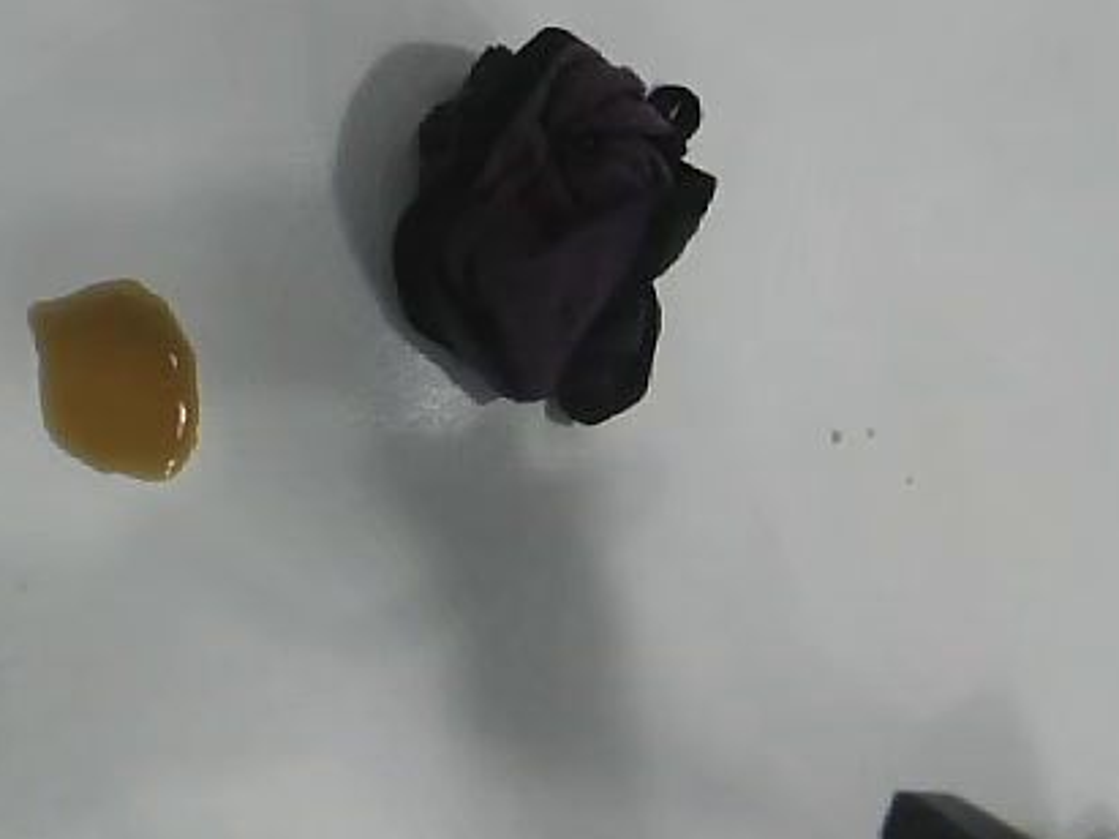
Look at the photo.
1. Say the depth of the amber stain @ x=112, y=344. I need it in inches.
13.6
2. Looking at the amber stain @ x=112, y=344, how wide is it? I need it in inches.
1.5
3. is the black rag @ x=559, y=192 thinner than 1.1 in across
(yes/no)
no
